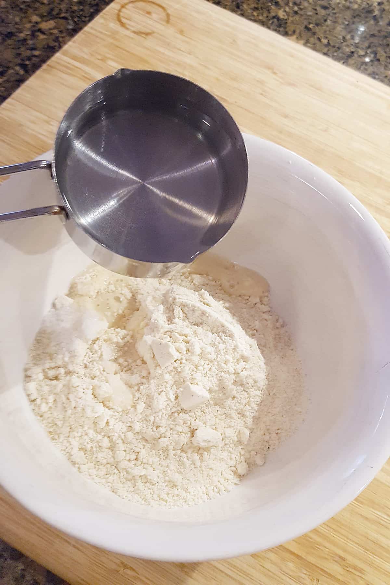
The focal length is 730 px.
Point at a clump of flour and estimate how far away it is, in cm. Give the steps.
Location: (165, 381)
Edge pixels: (25, 378), (301, 385)
Apparent size = √((301 − 25)² + (385 − 378)²) = 276 px
Real size ≈ 15.0 cm
Distance from the camera = focal length × real size ÷ apparent size = 730 × 15.0 ÷ 276 = 39.7 cm
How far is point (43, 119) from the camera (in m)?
0.471
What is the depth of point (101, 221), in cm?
36.8
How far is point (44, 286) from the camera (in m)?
0.413
